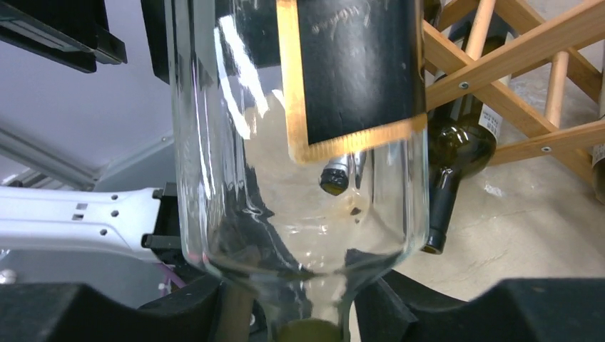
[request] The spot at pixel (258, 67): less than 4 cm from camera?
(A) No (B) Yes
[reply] A
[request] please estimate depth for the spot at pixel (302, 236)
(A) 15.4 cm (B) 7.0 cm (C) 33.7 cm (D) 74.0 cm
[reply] B
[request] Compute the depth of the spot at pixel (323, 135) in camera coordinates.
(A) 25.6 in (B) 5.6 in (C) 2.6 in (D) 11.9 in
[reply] C
